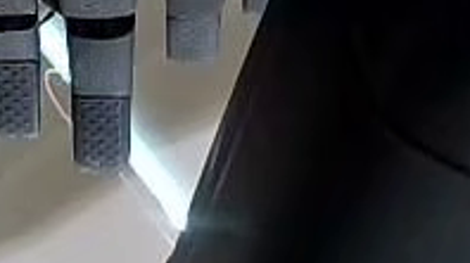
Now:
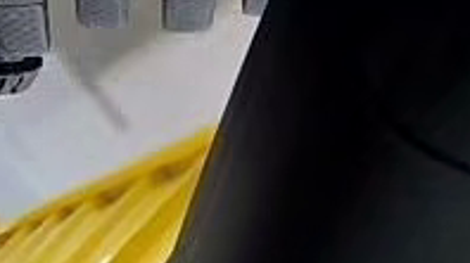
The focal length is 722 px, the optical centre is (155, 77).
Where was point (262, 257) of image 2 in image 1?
on the gripper
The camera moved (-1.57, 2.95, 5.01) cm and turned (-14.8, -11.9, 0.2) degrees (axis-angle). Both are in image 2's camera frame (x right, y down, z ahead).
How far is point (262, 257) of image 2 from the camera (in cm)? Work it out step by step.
In image 1: it moves with the camera, so can't triangulate
Depth by eye ≈ 6.1 cm
